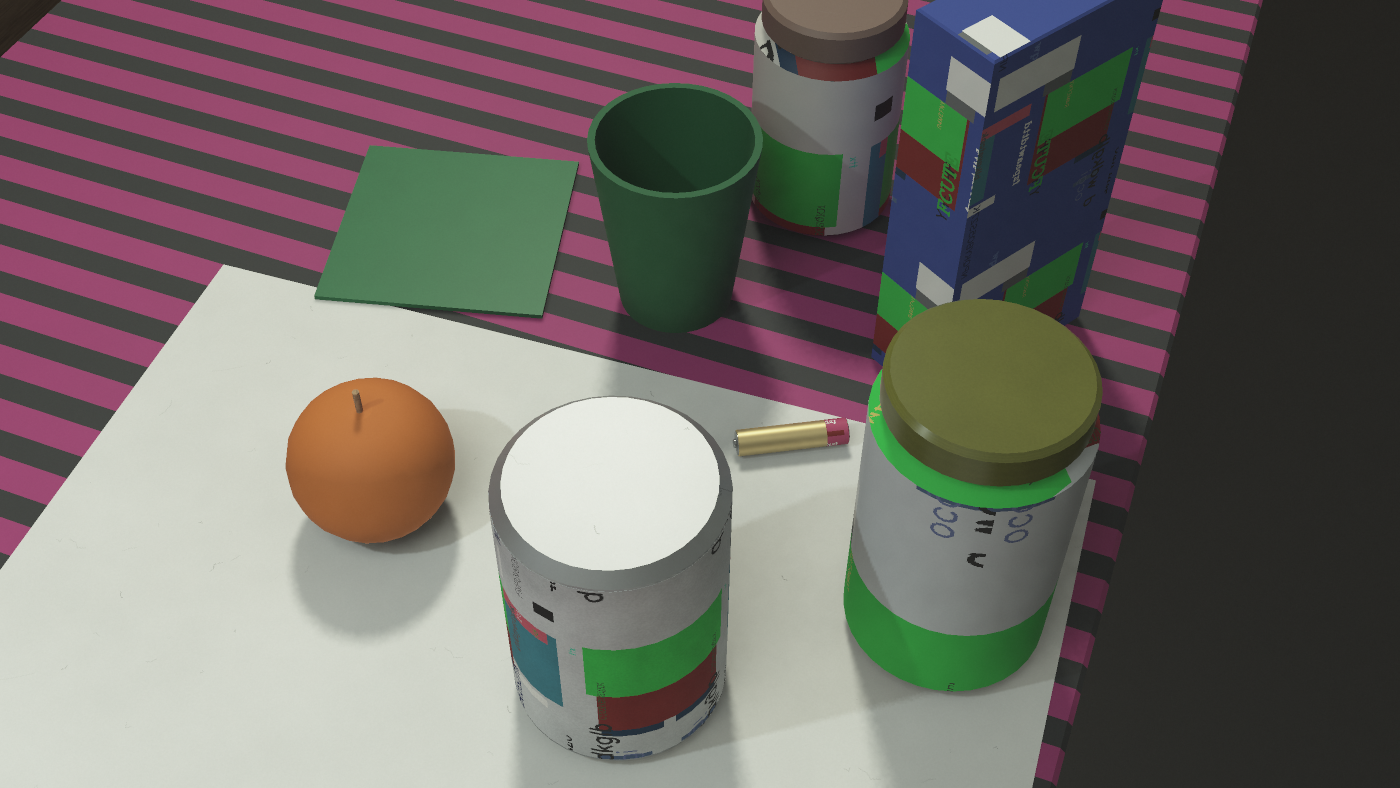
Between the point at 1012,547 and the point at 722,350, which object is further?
the point at 722,350

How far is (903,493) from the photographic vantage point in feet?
1.630

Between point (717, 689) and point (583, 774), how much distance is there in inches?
2.09

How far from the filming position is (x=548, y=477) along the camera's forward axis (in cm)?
49.1

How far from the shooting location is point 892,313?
64.3 centimetres

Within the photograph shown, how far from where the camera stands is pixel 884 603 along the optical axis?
543 mm

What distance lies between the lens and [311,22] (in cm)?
81.8

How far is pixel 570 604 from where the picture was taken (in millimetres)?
478

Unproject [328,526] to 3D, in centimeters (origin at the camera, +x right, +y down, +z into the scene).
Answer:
(-13.3, 4.7, 58.4)

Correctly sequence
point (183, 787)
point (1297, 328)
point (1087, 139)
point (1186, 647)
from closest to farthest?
point (183, 787), point (1087, 139), point (1186, 647), point (1297, 328)

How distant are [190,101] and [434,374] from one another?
0.719ft

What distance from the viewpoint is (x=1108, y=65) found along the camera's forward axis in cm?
57.1

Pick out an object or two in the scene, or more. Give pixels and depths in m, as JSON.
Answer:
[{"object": "can", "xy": [614, 573], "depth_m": 0.470}, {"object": "box", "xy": [1009, 152], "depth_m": 0.564}]

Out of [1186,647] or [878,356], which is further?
[1186,647]

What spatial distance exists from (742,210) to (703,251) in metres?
0.022

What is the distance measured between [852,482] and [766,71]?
0.563 ft

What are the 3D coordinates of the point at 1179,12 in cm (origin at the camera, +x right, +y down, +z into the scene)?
(24.4, -19.4, 82.9)

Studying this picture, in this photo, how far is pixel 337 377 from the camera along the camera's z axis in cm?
66.3
